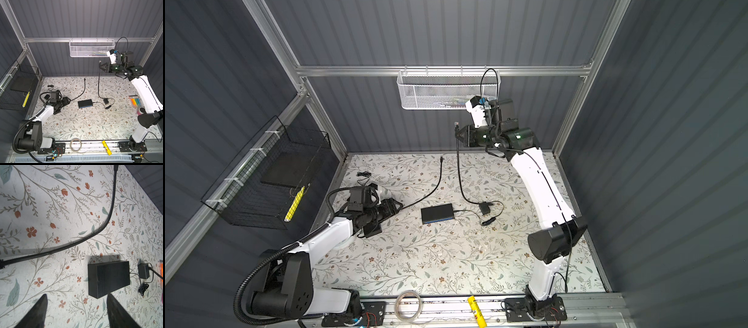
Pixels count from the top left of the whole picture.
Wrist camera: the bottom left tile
[request] In the direction the gripper is pointing, how far off is the black switch at (108, 277), in inches?
[reply] 4.0 in
[request] hand lined up w/ the black switch at (108, 277) to within 2 in? Answer yes or no.
[reply] no
